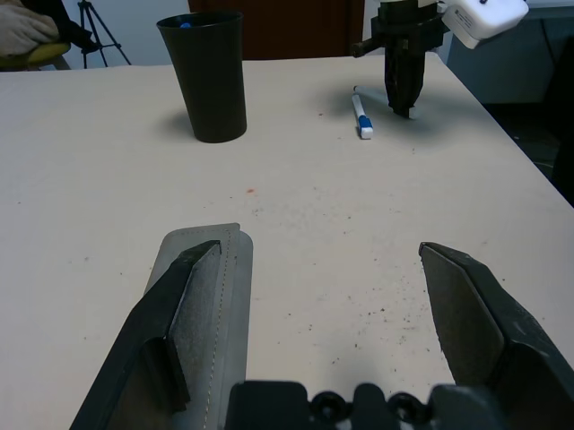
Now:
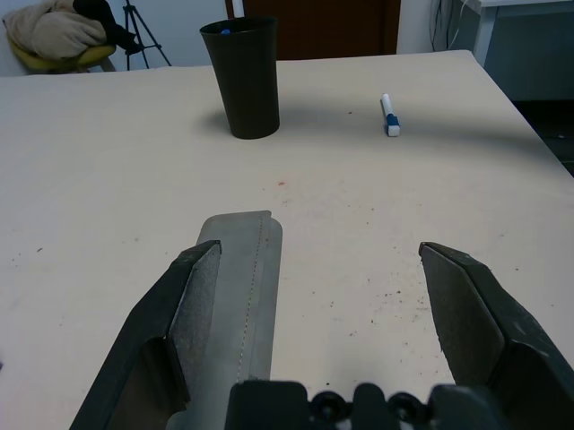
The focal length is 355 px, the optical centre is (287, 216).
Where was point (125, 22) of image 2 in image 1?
[80, 19]
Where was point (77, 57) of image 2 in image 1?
[26, 55]
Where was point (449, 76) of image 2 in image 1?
hidden
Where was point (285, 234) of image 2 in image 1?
[256, 249]
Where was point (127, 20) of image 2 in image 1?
[83, 16]
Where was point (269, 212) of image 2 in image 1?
[238, 225]
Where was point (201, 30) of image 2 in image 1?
[158, 23]
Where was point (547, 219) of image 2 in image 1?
[528, 225]
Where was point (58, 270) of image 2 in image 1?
out of view
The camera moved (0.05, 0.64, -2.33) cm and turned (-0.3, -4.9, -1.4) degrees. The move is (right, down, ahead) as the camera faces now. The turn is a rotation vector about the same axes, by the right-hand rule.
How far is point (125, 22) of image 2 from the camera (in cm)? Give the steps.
In image 1: (80, 19)
Lens distortion: small
Corrected for the turn = (80, 19) rotated by (0.3, 4.9, 1.4) degrees = (123, 21)
Disparity in x = 123 - 125 = -2 px, too small to triangulate
Depth ≈ 187.8 cm
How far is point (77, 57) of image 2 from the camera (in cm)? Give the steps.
In image 1: (26, 55)
Lens distortion: small
Corrected for the turn = (26, 55) rotated by (0.3, 4.9, 1.4) degrees = (73, 56)
Disparity in x = 73 - 77 = -4 px, too small to triangulate
Depth ≈ 131.6 cm
